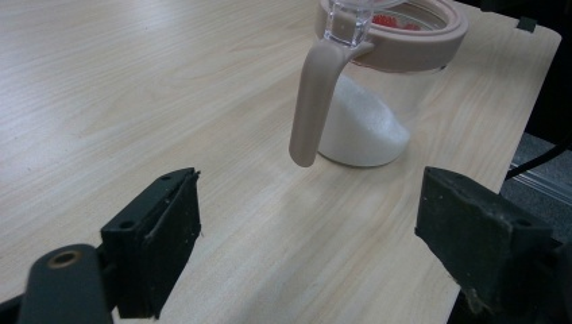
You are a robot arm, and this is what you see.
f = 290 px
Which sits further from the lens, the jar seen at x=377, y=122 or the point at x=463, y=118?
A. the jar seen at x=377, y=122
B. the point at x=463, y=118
B
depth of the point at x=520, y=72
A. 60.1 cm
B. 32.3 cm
B
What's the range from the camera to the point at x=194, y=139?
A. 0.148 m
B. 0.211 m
B
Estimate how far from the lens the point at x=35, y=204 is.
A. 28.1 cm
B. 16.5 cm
B
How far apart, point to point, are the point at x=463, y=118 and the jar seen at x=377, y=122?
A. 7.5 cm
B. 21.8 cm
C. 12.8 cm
C
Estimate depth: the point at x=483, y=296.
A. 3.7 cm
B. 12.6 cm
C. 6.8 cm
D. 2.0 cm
C
